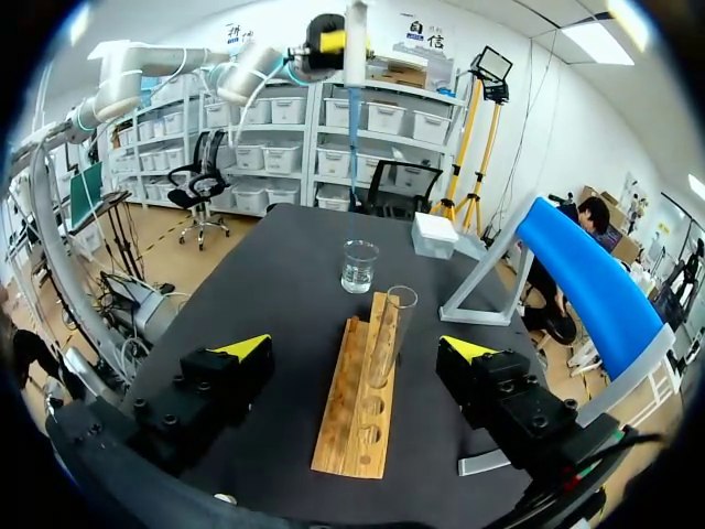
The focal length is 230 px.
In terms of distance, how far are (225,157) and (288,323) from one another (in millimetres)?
2105

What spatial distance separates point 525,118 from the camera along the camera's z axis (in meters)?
1.591

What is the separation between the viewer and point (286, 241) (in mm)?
558

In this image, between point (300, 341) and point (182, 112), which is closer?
point (300, 341)

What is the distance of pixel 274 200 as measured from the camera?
201.7cm

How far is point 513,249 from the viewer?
2.115m

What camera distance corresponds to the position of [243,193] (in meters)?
1.915

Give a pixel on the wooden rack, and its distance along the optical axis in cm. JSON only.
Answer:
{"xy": [358, 402], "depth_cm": 19.1}

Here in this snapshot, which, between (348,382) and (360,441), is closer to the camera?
(360,441)

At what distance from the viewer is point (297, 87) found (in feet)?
5.679

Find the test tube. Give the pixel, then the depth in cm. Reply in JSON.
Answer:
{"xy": [391, 332], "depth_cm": 15.8}

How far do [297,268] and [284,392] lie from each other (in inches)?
10.66

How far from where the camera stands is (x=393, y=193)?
1.552 m

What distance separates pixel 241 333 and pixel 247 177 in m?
2.354

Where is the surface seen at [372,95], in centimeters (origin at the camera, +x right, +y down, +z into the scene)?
(14.5, -148.1, 175.1)

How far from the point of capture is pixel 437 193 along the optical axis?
196.3 centimetres

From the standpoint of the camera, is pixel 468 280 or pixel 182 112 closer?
pixel 468 280

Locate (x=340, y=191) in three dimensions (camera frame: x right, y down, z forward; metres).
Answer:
(-0.149, -0.612, 2.088)

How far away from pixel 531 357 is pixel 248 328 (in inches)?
20.60
